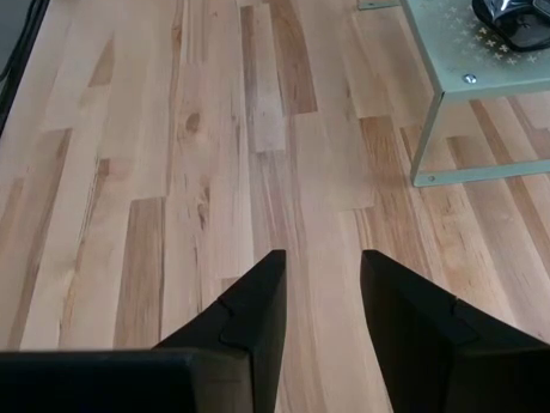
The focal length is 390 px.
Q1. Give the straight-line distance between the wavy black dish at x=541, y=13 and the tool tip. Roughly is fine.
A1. 30 centimeters.

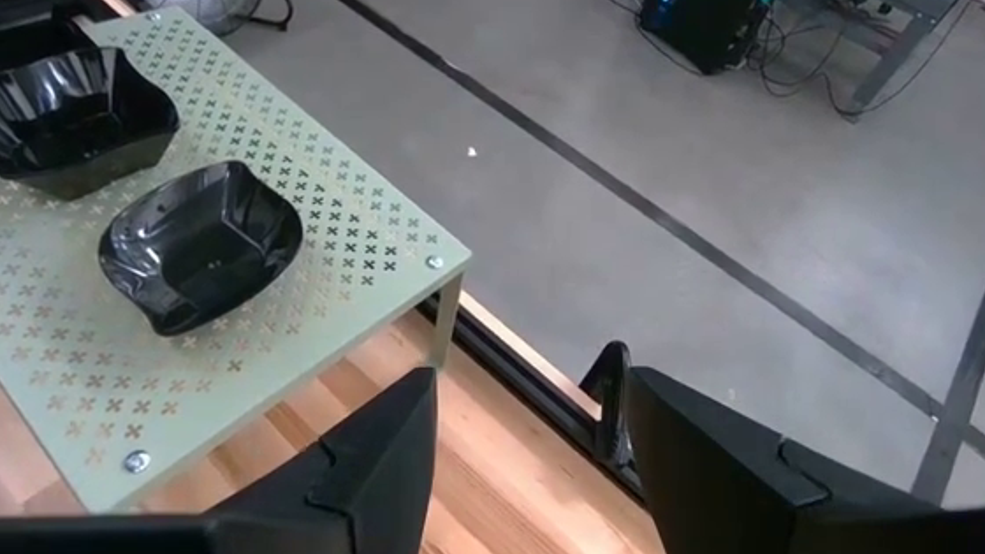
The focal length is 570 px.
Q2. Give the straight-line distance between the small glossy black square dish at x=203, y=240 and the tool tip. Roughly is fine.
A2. 25 centimeters.

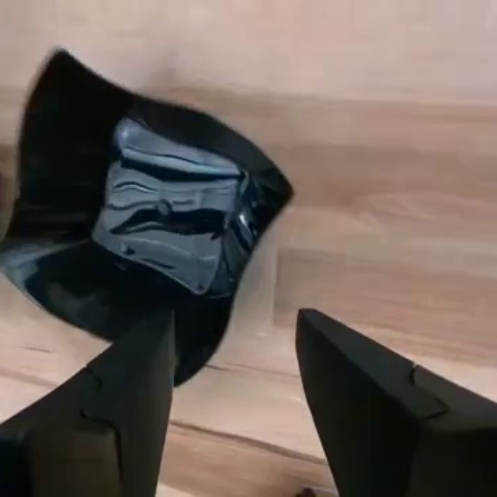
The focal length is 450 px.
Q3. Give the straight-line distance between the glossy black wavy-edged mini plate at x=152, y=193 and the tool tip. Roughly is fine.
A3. 6 centimeters.

